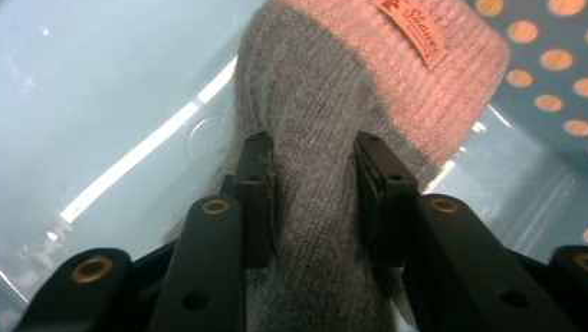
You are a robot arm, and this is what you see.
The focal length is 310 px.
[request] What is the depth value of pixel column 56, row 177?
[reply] 13 cm
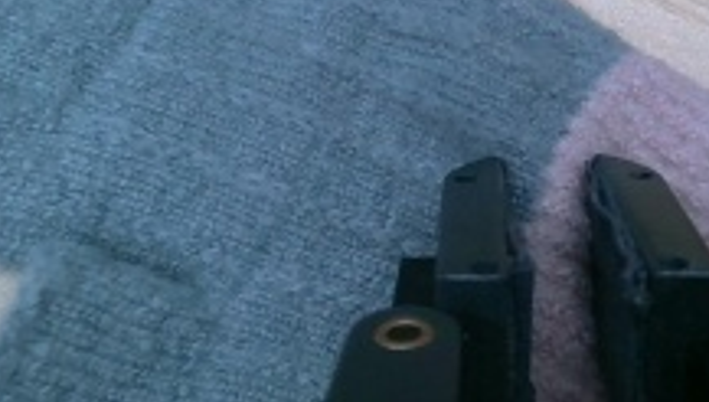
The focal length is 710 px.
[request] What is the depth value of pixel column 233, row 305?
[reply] 11 cm
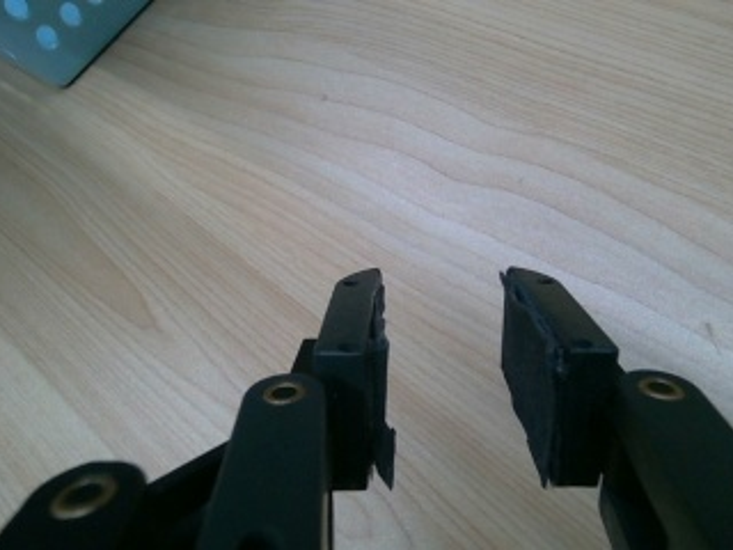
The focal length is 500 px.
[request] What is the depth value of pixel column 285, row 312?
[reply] 18 cm
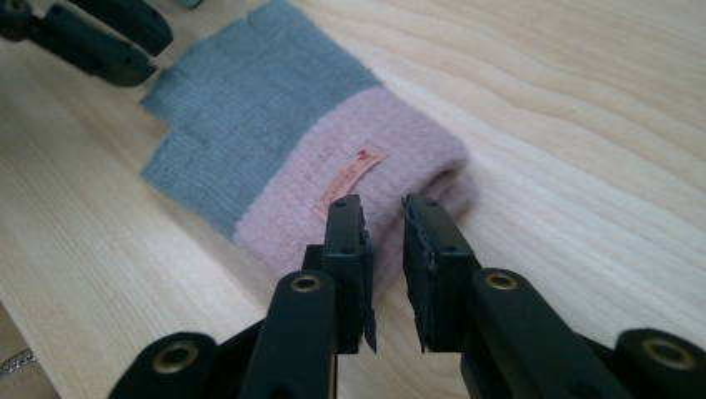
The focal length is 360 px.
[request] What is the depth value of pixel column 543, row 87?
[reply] 17 cm
